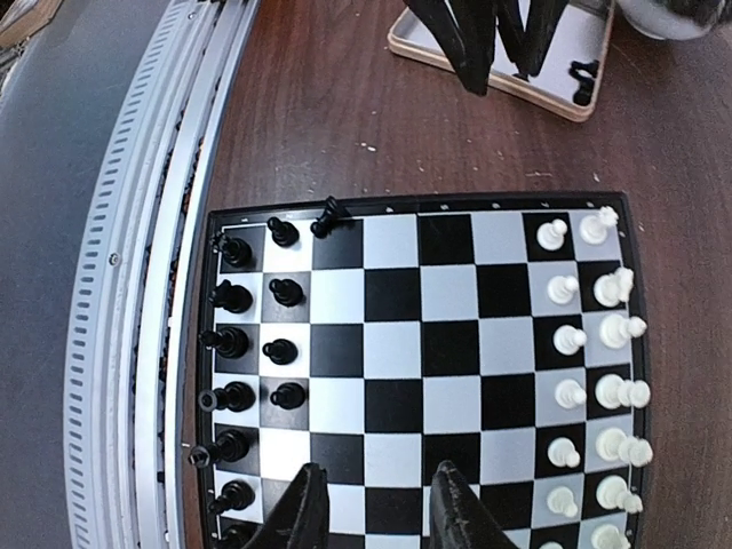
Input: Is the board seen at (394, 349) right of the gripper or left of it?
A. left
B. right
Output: B.
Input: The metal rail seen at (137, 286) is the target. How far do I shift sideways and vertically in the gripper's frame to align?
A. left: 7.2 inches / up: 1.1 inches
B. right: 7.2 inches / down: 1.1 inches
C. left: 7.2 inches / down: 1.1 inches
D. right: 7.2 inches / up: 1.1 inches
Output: C.
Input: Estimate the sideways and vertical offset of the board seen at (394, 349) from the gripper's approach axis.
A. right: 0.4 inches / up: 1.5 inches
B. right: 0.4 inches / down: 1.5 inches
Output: B.
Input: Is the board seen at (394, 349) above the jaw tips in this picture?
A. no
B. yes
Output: B.
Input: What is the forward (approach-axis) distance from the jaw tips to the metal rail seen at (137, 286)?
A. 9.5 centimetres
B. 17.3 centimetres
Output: B.
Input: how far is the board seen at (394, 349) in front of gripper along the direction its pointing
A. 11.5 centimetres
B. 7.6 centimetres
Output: A.
